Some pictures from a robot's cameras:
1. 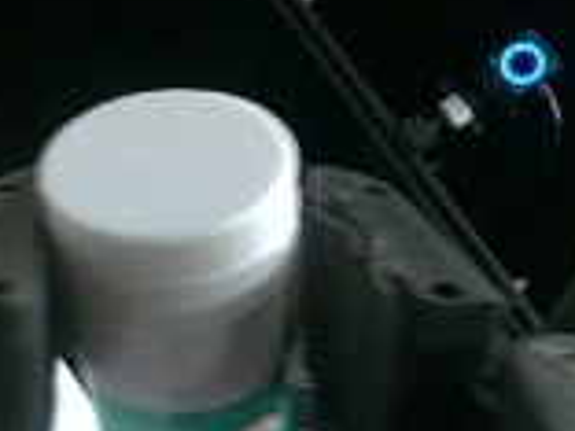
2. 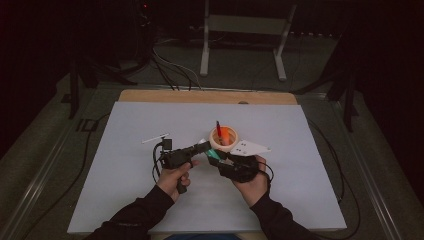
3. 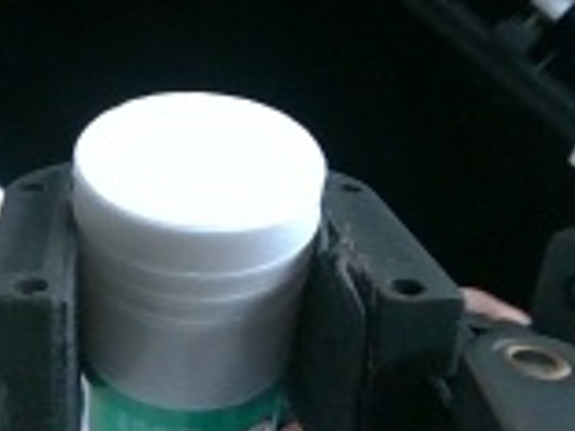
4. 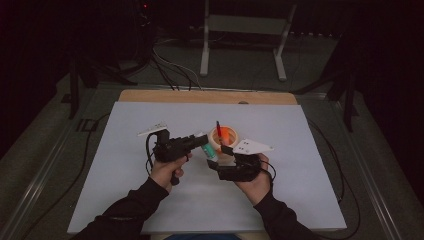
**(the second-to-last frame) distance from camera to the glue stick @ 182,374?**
Looking through the camera, the glue stick @ 182,374 is about 88 millimeters away.

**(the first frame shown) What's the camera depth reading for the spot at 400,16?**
The camera sees the spot at 400,16 at a depth of 1174 millimeters.

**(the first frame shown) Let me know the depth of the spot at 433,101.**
The range from the camera to the spot at 433,101 is 1179 millimeters.

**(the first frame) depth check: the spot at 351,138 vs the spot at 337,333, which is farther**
Of the pair the spot at 351,138 and the spot at 337,333, the one farther out is the spot at 351,138.

